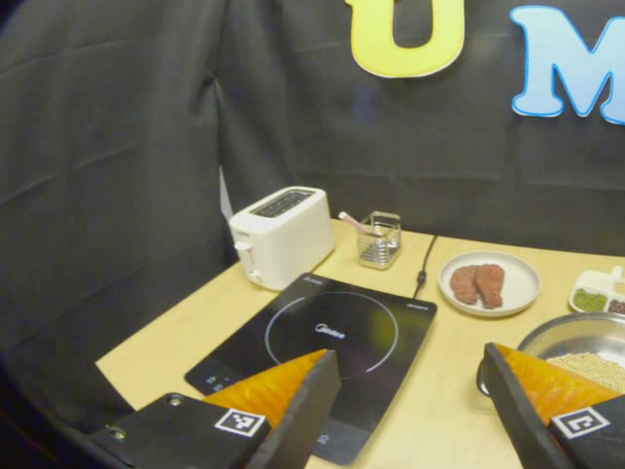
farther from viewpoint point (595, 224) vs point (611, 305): point (595, 224)
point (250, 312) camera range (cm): 62.8
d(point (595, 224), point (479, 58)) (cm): 57.0
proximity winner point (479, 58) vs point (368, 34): point (479, 58)
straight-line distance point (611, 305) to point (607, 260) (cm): 22.7
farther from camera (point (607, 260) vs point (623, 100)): point (607, 260)
